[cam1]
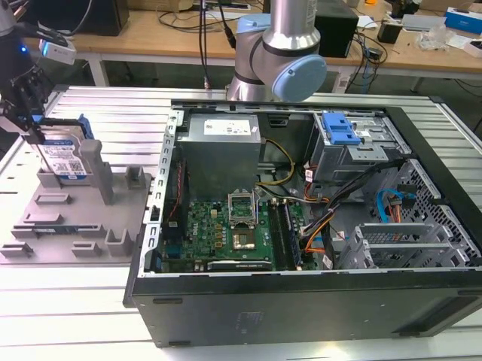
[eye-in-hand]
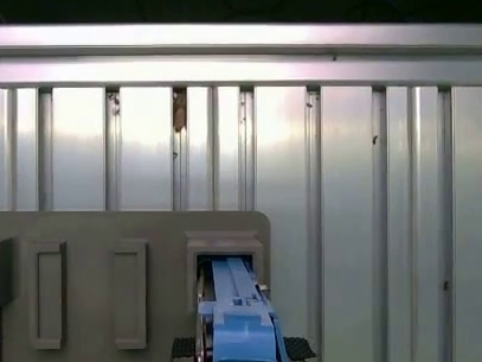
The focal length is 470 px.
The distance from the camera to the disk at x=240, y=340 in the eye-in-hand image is 125mm.
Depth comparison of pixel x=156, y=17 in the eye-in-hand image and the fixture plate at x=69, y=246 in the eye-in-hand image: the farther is pixel x=156, y=17 in the eye-in-hand image.
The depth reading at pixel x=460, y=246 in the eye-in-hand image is 291mm.
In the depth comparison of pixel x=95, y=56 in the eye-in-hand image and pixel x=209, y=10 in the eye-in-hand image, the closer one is pixel x=95, y=56 in the eye-in-hand image.
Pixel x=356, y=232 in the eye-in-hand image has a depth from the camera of 286mm.
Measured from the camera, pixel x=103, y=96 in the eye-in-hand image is 274mm away.
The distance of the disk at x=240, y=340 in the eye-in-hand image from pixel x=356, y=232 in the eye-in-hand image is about 176mm.
